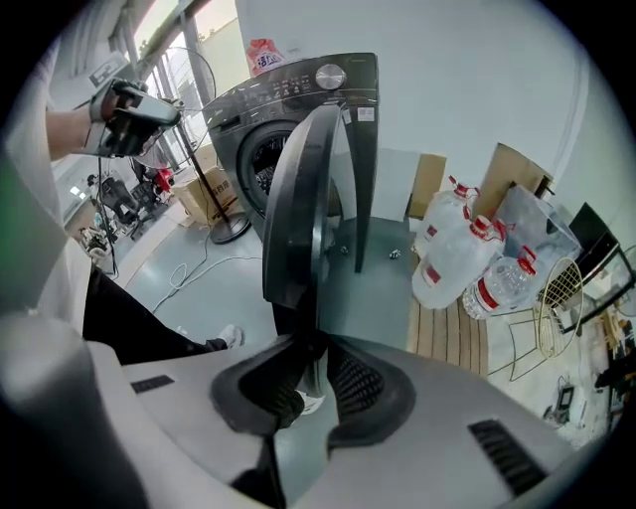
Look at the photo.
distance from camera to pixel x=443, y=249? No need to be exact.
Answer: 50cm
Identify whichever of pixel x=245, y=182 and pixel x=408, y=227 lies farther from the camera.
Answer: pixel x=408, y=227
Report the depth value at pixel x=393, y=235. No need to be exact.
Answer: 94cm
